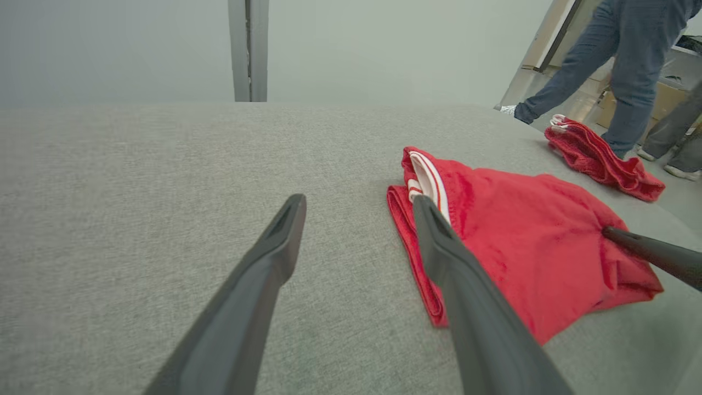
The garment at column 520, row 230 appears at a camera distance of 22.6 cm.
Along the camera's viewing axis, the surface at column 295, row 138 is 29.8 cm out.
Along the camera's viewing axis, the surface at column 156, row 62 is 51.5 cm out.
